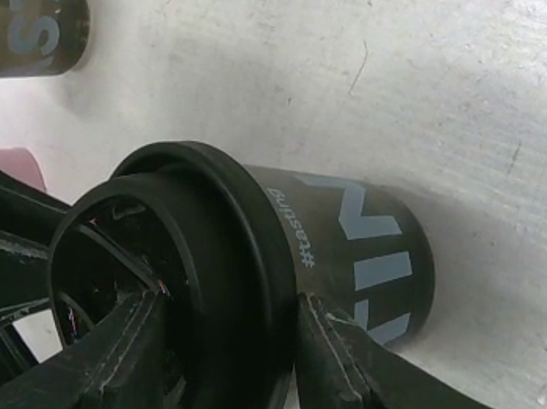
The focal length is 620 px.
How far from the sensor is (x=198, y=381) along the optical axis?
0.452 ft

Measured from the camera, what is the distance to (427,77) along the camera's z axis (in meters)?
0.213

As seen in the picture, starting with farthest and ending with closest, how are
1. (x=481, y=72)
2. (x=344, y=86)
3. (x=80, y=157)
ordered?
(x=80, y=157), (x=344, y=86), (x=481, y=72)

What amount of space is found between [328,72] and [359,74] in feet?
0.051

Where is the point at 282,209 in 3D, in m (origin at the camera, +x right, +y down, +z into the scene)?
(0.002, 0.001, 0.157)

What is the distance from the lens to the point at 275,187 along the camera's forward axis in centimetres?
16.4

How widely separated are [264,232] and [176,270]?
0.022 metres

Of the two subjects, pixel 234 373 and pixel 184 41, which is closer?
pixel 234 373

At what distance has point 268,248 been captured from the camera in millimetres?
141

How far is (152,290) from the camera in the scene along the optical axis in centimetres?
14.5

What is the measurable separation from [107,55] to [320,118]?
0.179 m

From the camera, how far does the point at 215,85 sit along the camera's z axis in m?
0.295

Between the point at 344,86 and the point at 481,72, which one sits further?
the point at 344,86

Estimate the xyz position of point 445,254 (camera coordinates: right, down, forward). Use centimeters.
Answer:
(5.8, 1.7, 21.0)

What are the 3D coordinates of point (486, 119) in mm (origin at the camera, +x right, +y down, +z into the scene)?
(67, -27, 198)

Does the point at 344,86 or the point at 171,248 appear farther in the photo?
the point at 344,86

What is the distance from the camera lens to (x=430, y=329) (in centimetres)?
21.6

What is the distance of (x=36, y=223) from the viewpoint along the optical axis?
7.99 inches

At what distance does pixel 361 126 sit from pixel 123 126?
177 mm

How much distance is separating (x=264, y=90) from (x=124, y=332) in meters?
0.175

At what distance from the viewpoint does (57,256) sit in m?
0.168

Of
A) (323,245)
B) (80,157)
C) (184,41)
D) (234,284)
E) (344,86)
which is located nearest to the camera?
(234,284)

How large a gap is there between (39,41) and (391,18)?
229 mm
